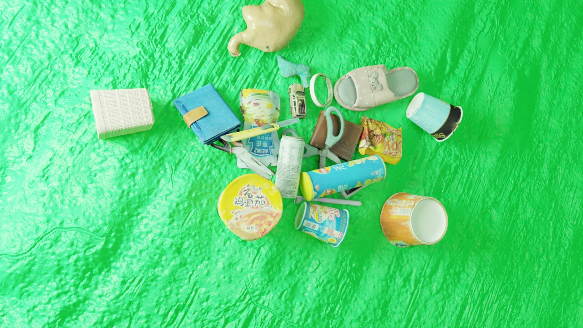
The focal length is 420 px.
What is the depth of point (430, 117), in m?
1.10
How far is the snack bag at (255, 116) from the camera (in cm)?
100.5
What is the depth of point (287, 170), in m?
0.97
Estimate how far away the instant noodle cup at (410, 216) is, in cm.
109.8
